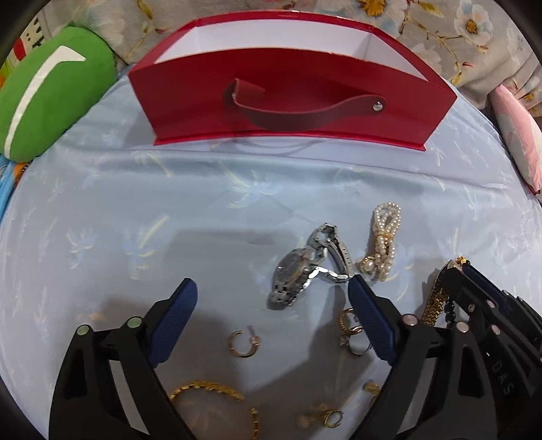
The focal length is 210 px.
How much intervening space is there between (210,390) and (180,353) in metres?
0.029

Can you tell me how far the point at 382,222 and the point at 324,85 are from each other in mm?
120

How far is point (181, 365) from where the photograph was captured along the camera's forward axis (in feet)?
0.311

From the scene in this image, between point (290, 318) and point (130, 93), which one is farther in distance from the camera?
point (130, 93)

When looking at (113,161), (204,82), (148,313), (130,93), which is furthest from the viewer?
(130,93)

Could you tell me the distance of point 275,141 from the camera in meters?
0.189

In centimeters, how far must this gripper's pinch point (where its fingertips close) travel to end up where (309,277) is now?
2.6

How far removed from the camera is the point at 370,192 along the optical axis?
15.5 centimetres

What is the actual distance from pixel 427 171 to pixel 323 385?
23.1 centimetres

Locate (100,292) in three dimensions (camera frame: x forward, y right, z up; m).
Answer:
(0.111, -0.129, -0.055)

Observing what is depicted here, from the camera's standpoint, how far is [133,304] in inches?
4.38

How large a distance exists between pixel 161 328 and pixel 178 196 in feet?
0.361

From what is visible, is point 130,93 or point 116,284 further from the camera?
point 130,93

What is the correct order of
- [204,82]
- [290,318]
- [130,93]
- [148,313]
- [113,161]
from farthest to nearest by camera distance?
[130,93]
[113,161]
[204,82]
[290,318]
[148,313]

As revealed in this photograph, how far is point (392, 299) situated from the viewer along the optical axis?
11.8 cm

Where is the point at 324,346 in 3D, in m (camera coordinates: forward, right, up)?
(0.104, 0.032, -0.075)

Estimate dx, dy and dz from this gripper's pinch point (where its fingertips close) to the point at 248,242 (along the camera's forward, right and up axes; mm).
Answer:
(6, -15, 20)

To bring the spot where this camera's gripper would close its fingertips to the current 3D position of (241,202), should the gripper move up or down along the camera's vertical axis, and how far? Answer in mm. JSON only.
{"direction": "up", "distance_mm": 47}

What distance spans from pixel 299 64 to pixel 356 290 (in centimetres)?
15.9

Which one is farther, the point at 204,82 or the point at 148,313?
the point at 204,82

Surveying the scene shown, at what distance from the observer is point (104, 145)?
195 millimetres

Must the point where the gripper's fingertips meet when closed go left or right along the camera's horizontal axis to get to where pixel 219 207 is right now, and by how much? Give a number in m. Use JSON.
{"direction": "left", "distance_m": 0.037}

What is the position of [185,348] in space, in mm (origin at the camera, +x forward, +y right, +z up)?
(101, -52, -78)

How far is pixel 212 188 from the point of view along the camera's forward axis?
155 millimetres

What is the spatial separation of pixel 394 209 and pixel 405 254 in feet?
0.120

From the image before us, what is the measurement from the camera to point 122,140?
197 mm

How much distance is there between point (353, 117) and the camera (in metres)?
0.173
